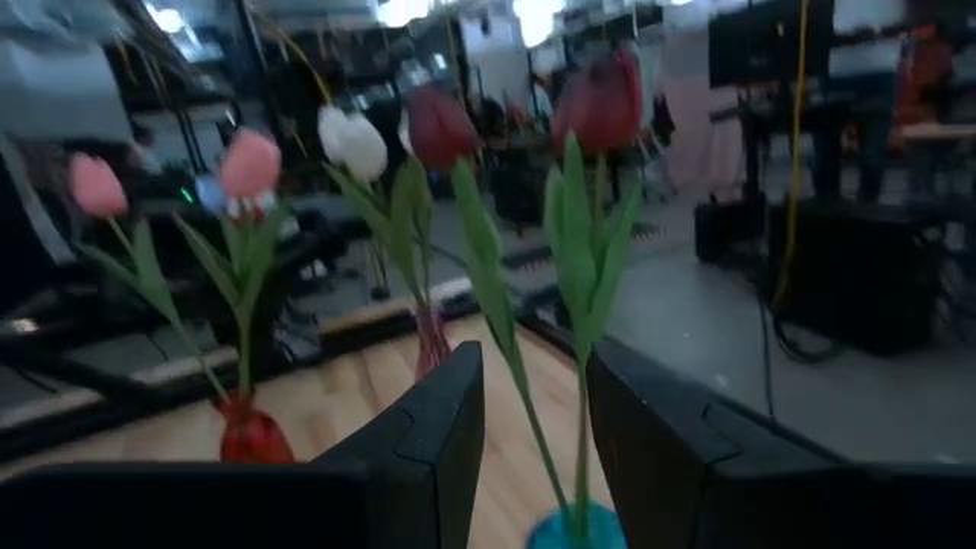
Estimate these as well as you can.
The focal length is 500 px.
How far must the end effector travel sideways and vertically to aim directly at the pink tulip located at [252, 162] (centimeters)? Use signs: + is left and up. +17.8, +1.0
The pink vase located at [435, 337]: nearer than 90cm to the end effector's fingertips? (yes/no) Yes
how far forward must the claw go to be level with the pink tulip located at [252, 162]
Answer in centimeters. 25.2
